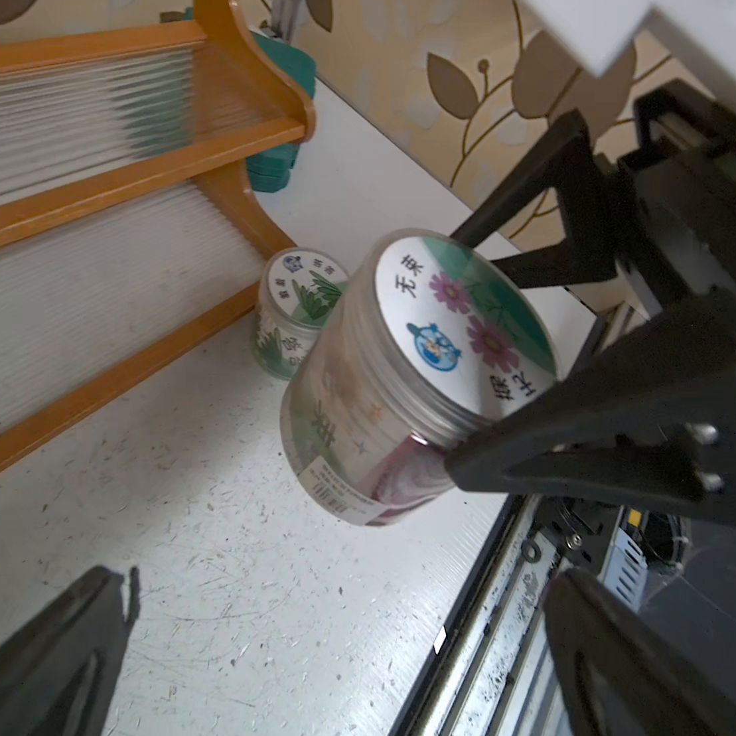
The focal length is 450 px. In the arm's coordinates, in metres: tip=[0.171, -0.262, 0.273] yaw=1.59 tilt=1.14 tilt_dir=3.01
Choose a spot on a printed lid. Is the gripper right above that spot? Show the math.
Printed lid: pixel (303, 277)
Going straight down, the gripper lands at: (215, 664)
Offset right in the image ~ 0.023 m
Offset up in the image ~ 0.250 m
Image right, in the arm's axes = (cos(yaw), sin(yaw)) = (cos(1.59), sin(1.59)) = (-0.019, 1.000)
Image up, in the arm's axes = (-sin(yaw), cos(yaw)) = (-1.000, -0.019)
Move = offset right * image right + offset up * image up = 0.023 * (-0.019, 1.000) + 0.250 * (-1.000, -0.019) = (-0.250, 0.018) m
Target = tip + move = (0.171, -0.262) + (-0.250, 0.018) = (-0.079, -0.244) m
Distance to move = sqrt((-0.250)**2 + 0.018**2) = 0.251 m
Lined up (within 0.02 m)? 0.251 >= 0.02, so no
